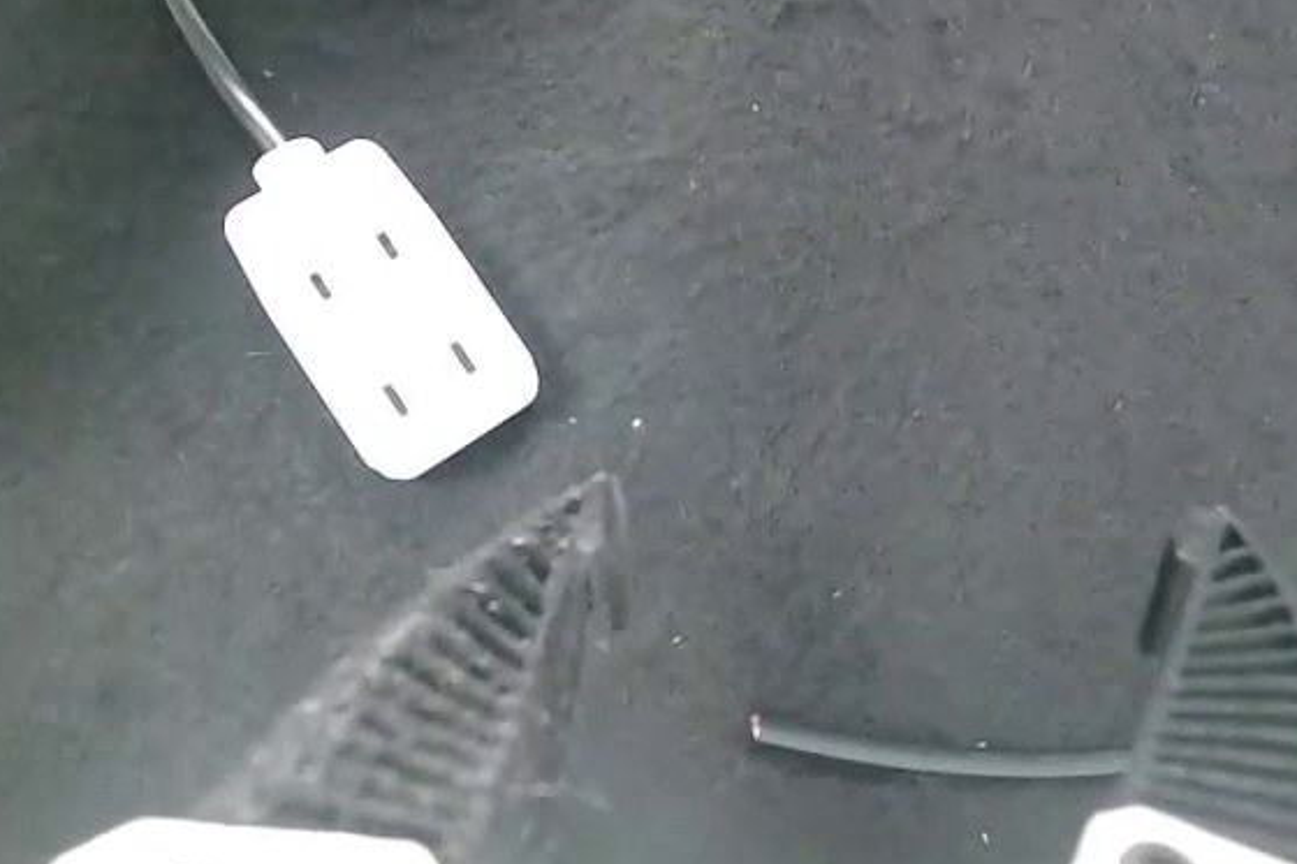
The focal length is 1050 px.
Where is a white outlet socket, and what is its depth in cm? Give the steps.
Position in the image: (383, 304)
Edge pixels: (276, 150), (470, 441)
Span in pixels = √((470 − 276)² + (441 − 150)²) = 350 px
Real span ≈ 5.8 cm
Depth = focal length × real span ÷ span in pixels = 1050 × 5.8 ÷ 350 = 17.4 cm
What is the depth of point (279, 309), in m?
0.167
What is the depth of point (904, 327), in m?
0.201
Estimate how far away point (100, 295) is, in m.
0.174
